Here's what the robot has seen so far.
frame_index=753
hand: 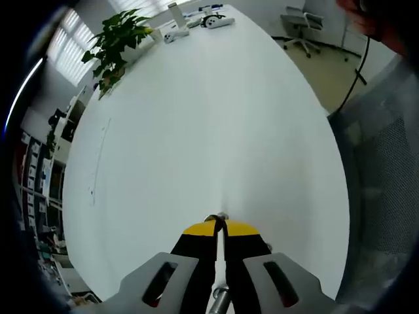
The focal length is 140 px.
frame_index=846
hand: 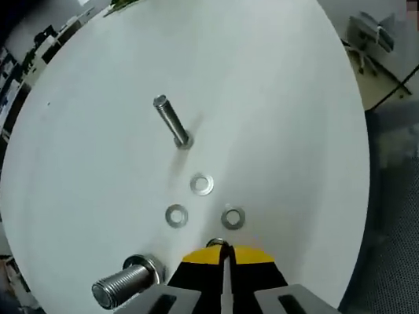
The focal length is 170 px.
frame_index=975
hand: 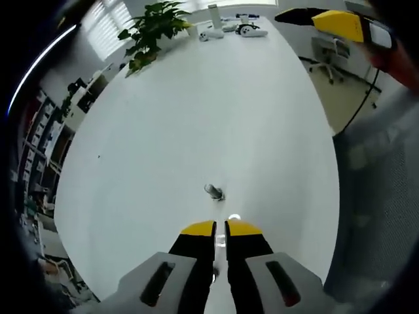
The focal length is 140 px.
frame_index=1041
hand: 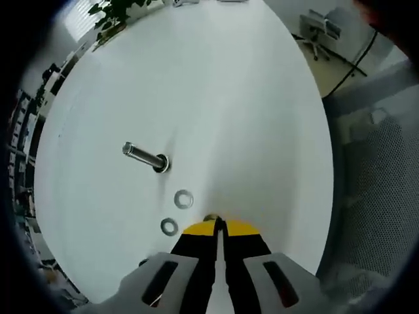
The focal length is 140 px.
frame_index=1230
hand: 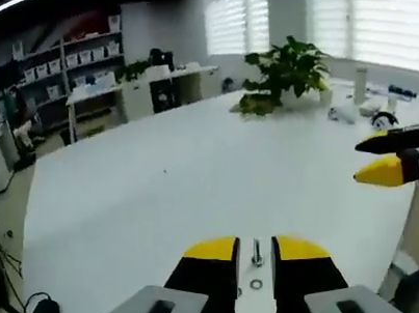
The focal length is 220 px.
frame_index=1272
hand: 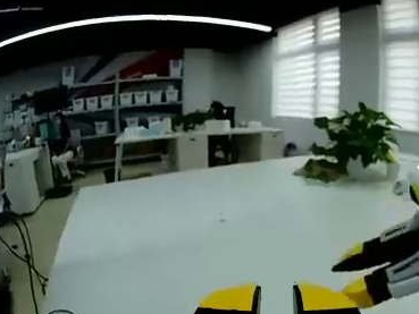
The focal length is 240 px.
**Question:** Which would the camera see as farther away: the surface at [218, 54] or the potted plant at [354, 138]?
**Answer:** the surface at [218, 54]

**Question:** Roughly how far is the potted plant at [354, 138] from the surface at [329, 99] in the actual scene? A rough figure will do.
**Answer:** 2.73 metres

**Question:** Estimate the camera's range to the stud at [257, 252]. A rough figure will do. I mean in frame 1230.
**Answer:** 0.31 metres

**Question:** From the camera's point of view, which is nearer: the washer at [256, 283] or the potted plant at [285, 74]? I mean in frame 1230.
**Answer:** the washer

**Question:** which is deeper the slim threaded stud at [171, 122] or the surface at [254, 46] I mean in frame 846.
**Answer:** the surface at [254, 46]

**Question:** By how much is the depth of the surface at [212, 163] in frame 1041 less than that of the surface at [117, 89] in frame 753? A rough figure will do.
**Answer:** 0.29 metres

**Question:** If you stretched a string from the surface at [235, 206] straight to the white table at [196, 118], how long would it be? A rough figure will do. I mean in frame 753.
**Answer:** 0.17 metres

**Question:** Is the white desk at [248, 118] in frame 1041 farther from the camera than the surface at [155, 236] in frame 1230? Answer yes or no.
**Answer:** no

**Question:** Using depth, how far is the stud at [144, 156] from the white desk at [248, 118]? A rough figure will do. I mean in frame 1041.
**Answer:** 0.11 metres

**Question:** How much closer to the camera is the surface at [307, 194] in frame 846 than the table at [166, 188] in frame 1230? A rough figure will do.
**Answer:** 0.44 metres

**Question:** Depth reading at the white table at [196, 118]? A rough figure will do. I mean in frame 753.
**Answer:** 0.24 metres

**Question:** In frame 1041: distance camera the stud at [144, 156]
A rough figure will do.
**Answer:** 0.10 metres

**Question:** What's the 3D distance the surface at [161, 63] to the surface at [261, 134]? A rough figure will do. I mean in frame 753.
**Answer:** 0.45 metres

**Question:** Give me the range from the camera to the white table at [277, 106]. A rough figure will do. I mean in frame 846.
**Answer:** 0.15 metres

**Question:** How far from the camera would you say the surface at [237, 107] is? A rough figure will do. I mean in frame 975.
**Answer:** 0.27 metres

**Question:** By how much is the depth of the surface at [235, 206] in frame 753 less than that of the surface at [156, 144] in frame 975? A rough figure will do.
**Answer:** 0.09 metres

